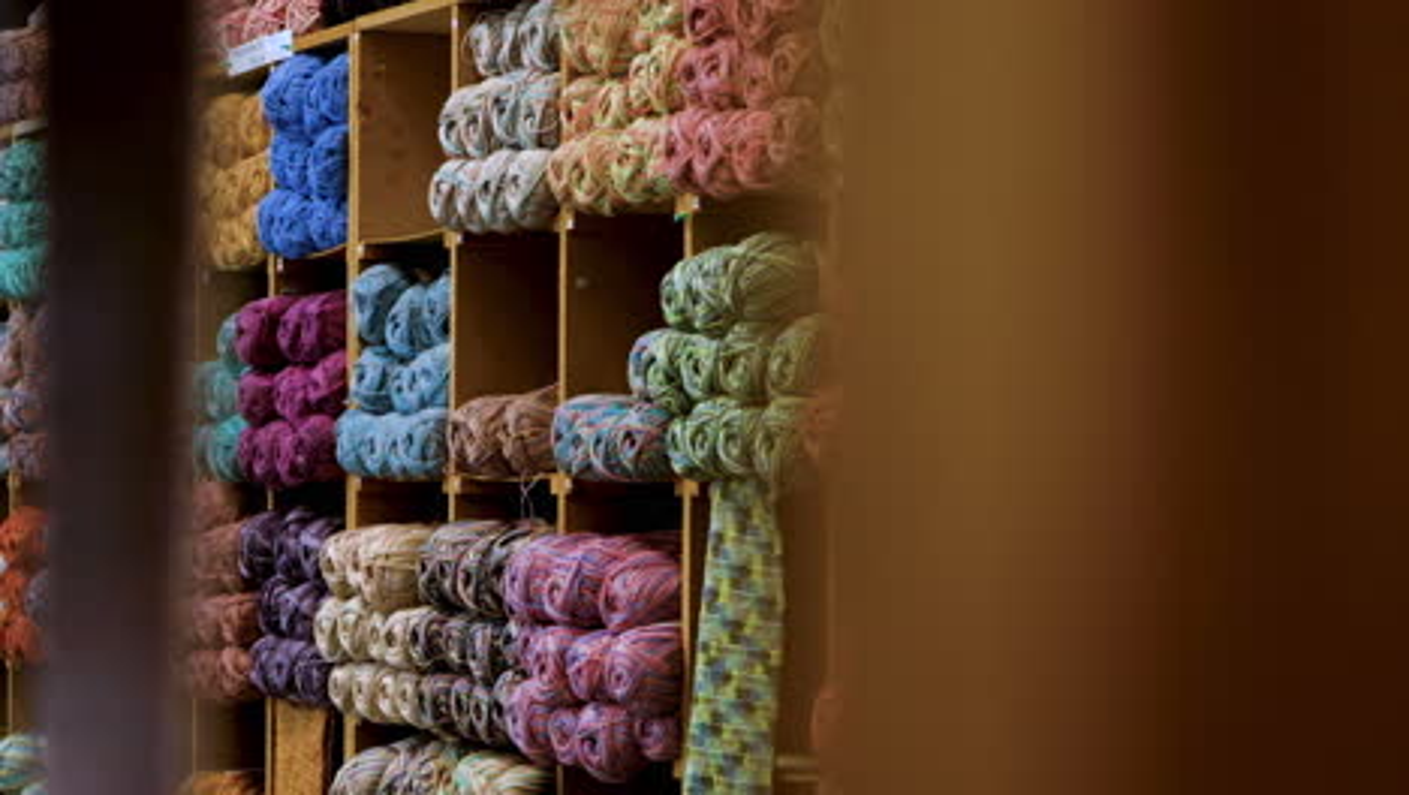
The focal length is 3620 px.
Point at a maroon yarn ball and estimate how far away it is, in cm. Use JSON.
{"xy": [645, 670], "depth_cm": 312.4}
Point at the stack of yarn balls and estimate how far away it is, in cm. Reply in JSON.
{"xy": [600, 651], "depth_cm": 317.0}
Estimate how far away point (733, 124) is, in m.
2.978
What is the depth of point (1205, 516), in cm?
167.9
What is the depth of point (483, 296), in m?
3.533
